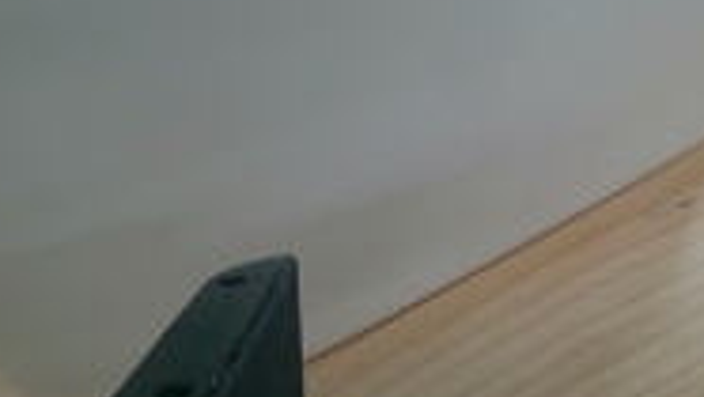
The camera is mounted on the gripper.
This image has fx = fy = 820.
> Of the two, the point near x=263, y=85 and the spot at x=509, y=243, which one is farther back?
The spot at x=509, y=243
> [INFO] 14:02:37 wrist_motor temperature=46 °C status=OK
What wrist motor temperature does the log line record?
The log line records a wrist motor temperature of 46 °C.
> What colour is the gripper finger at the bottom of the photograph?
Very dark grey, nearly black
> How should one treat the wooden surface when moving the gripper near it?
Keep the gripper's tip from scraping across the wood, as it could leave scratches.
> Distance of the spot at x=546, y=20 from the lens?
Approx. 15.4 cm
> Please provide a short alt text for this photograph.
A dark gripper finger points towards a plain grey surface bordered by light wood.
